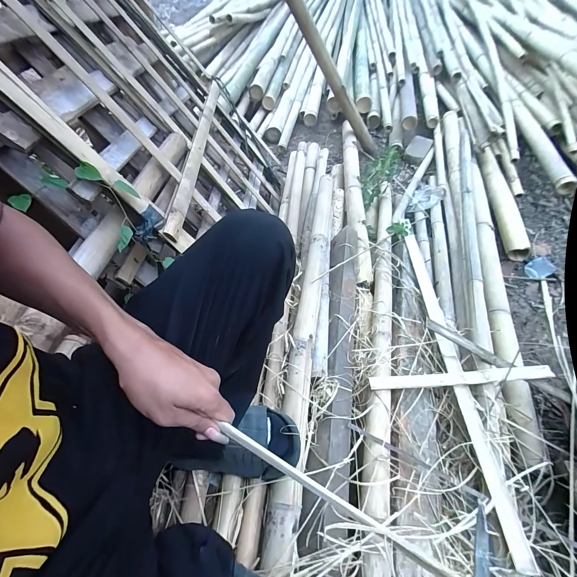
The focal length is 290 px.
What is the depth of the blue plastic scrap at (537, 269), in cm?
111.4
